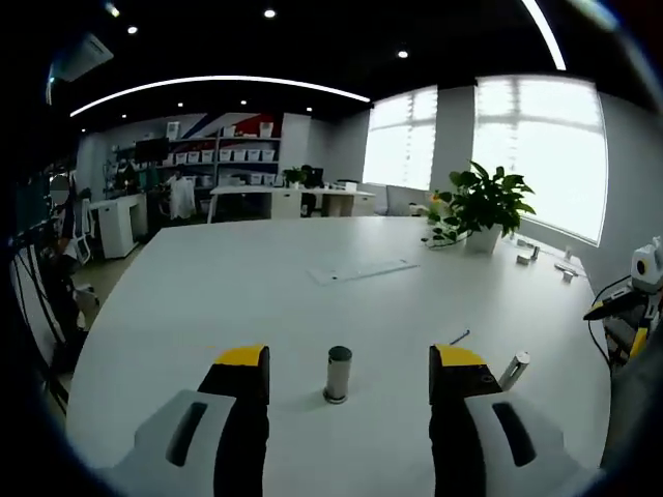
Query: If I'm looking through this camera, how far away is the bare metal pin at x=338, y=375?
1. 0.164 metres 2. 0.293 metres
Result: 1
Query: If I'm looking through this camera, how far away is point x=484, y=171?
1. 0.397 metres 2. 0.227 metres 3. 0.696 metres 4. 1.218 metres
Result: 3
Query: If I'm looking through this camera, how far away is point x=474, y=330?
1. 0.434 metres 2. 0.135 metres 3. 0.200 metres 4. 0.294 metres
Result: 4
